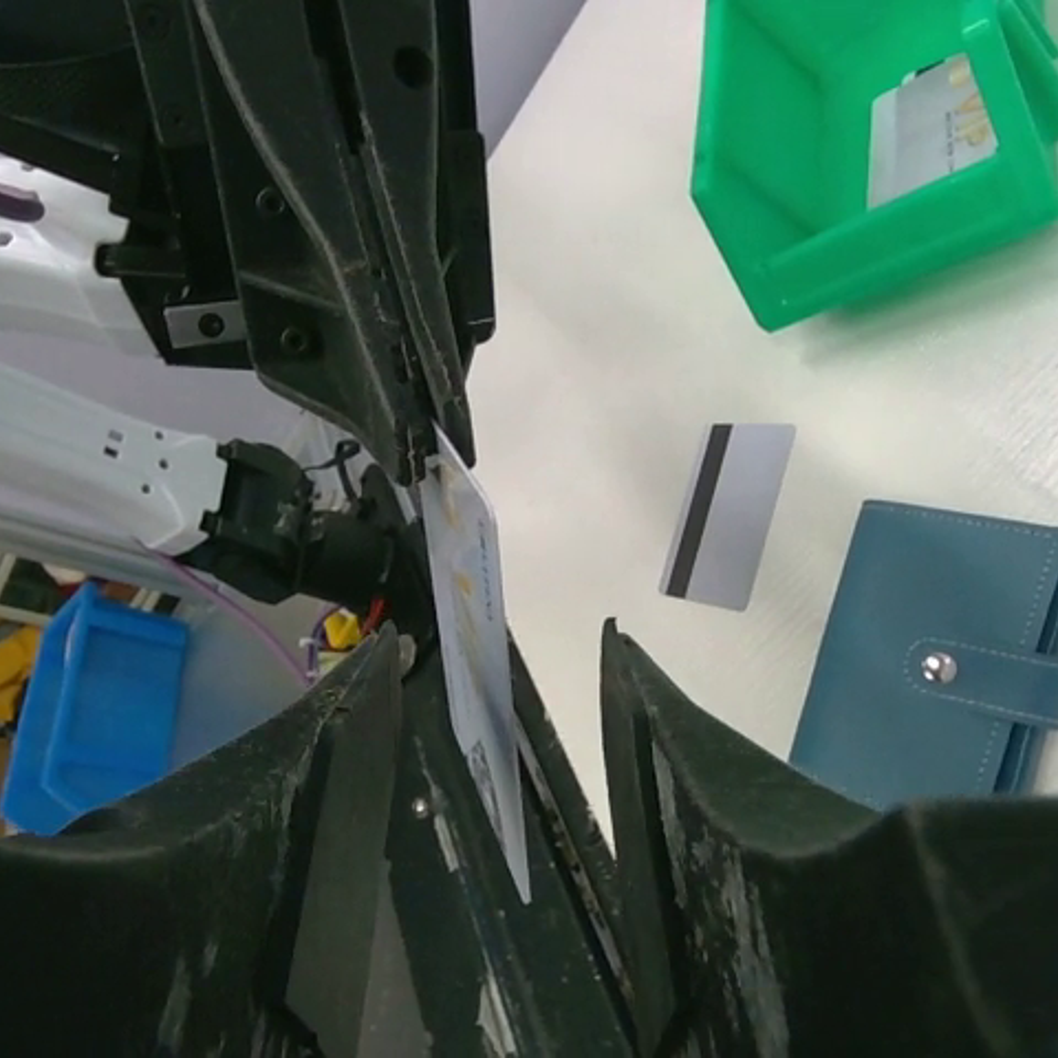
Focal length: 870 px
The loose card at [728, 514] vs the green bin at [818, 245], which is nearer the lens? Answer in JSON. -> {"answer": "green bin"}
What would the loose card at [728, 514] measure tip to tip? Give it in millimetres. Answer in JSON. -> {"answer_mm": 85}
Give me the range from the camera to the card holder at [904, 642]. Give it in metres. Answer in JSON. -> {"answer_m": 0.293}
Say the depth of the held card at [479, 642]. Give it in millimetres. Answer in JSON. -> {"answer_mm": 153}
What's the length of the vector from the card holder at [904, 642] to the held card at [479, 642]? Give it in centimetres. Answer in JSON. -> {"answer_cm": 19.6}
